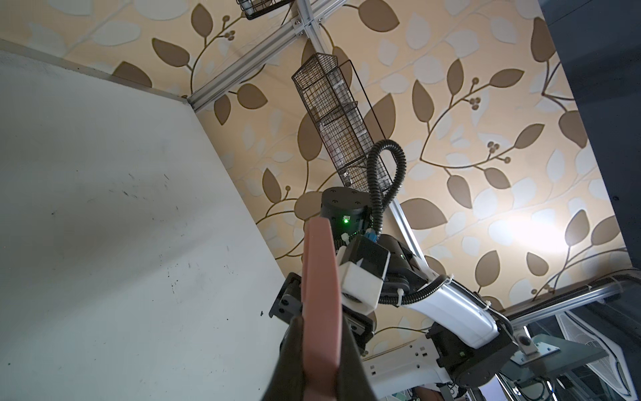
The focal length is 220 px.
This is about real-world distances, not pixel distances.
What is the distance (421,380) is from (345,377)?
1.512ft

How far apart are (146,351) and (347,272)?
0.32 metres

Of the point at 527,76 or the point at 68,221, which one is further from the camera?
the point at 527,76

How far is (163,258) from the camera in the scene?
37.9 cm

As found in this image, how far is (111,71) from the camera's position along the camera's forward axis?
462 millimetres

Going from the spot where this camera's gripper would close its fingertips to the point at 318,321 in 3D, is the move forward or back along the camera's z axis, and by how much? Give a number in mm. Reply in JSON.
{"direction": "back", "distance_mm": 28}

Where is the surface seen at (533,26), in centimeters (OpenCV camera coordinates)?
(54.9, -41.8, 57.3)

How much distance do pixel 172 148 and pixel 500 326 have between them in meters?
0.71

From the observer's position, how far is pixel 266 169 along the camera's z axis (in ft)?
2.42

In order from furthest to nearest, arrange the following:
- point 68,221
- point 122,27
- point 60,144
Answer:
point 122,27
point 60,144
point 68,221

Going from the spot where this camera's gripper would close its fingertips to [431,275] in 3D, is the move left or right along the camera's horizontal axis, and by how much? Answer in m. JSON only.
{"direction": "right", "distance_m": 0.163}

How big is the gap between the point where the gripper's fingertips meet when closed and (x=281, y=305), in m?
0.14

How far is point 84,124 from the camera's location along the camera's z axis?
35.7 centimetres

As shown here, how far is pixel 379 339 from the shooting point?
0.80 metres

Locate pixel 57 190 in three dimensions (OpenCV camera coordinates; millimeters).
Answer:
(-341, -13, 290)

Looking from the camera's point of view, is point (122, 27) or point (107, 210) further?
point (122, 27)

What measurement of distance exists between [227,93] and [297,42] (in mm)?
263

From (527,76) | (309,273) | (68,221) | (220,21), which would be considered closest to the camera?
(309,273)

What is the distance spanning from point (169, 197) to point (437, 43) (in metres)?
0.75

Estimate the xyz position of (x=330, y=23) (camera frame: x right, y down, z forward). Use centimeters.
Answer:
(2.9, -46.7, 63.0)

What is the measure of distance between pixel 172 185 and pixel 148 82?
0.28 metres

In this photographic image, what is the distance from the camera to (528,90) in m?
0.60

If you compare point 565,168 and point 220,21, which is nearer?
point 220,21

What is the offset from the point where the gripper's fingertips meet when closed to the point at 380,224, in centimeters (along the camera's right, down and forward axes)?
(5.8, -3.0, 11.7)

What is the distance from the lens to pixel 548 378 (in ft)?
1.86

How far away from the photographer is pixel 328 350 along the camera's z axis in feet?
0.21

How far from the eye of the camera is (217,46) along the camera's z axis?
55.6cm
